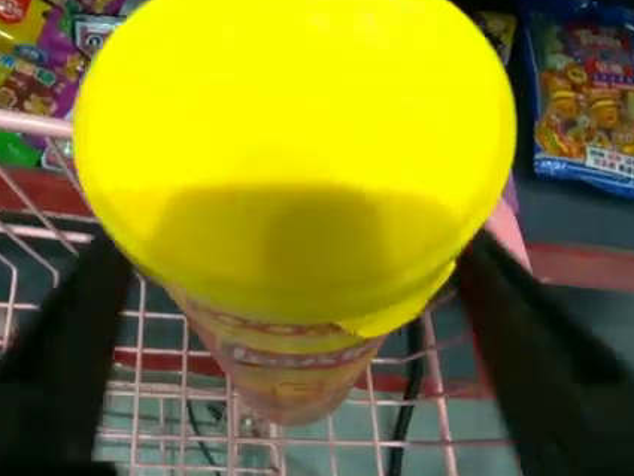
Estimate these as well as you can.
the surface at (533, 42) to the surface at (578, 63) dist - 4.8cm
foreground pick, the surface at (524, 91) vs the surface at (54, 91) - the surface at (54, 91)
viewer distance to the surface at (581, 212) - 48.3cm
the surface at (591, 151) depth from viewpoint - 47.6cm
line length the surface at (591, 151) to the surface at (421, 431) - 63.0cm
depth offset the surface at (421, 431) relative to the surface at (533, 42) - 40.0cm
range to the surface at (578, 63) - 51.9cm
d(the surface at (581, 212), the surface at (524, 91)) - 13.1cm
